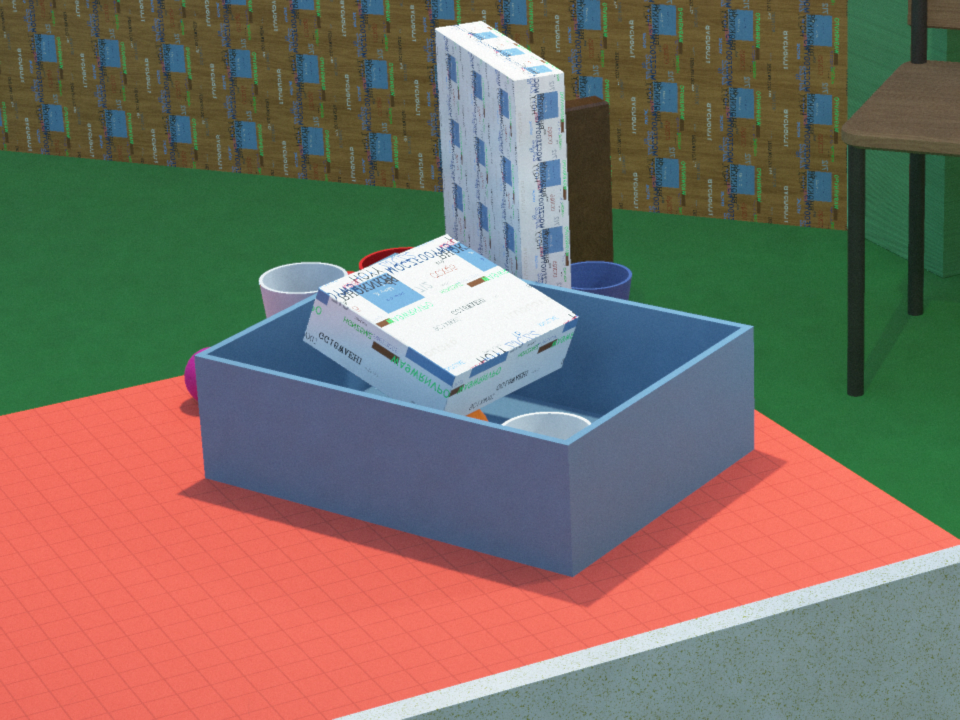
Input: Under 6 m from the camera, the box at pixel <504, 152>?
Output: yes
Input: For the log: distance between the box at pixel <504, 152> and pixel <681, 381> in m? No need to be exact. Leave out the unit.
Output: 0.3
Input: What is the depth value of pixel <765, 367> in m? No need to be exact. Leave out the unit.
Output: 4.9
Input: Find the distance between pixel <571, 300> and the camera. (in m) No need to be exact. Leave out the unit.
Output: 2.7
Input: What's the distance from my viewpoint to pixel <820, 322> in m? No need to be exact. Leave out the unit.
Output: 5.1
